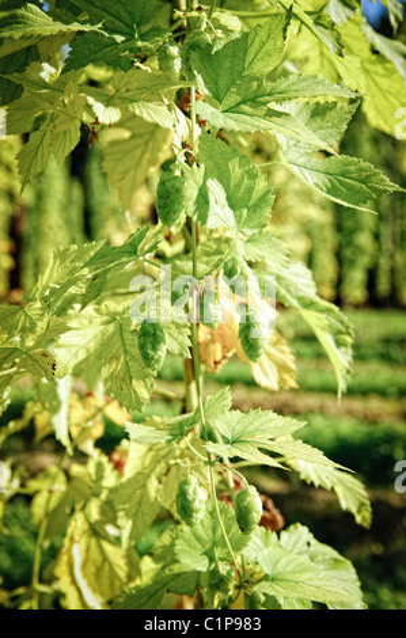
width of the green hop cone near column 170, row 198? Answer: 1.9 centimetres
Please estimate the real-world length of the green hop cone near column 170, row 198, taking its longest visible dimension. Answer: 4.0 centimetres
